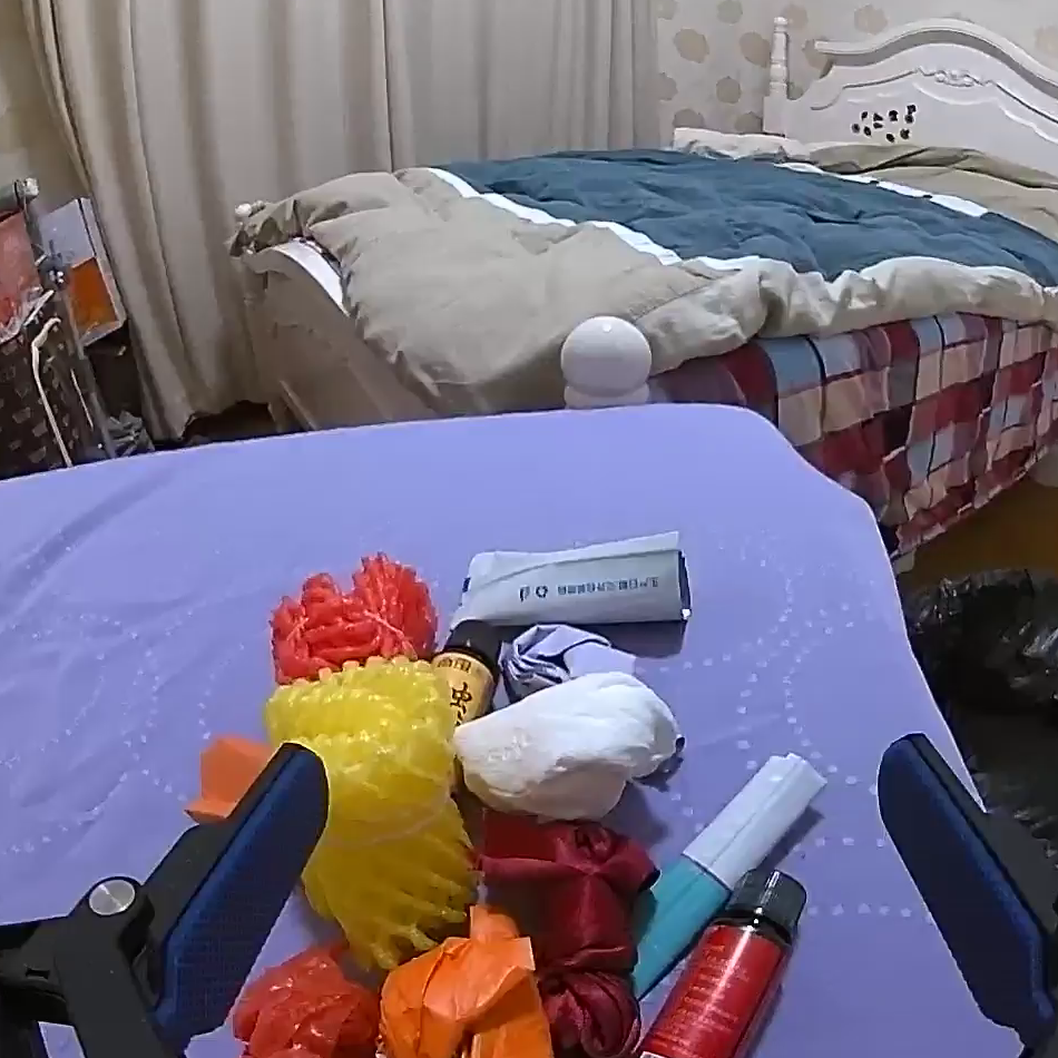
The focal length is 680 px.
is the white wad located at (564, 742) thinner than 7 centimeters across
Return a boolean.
true
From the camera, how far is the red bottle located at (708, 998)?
13.5 centimeters
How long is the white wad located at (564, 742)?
6.0 centimeters
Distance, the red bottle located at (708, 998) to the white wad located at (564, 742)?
7.6 centimeters
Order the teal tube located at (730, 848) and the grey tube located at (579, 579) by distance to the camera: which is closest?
the teal tube
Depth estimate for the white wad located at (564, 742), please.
17.3 centimeters
